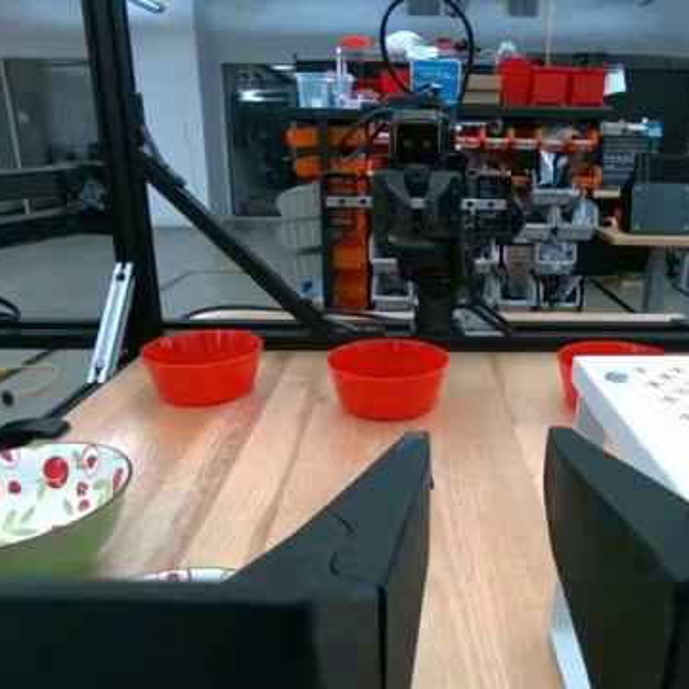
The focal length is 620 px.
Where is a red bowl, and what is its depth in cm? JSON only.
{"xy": [203, 376], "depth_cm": 61.4}
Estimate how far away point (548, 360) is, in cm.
76.5
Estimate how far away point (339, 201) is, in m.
3.053
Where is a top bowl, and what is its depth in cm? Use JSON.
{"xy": [12, 515], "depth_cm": 39.5}
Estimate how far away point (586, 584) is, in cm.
8.2
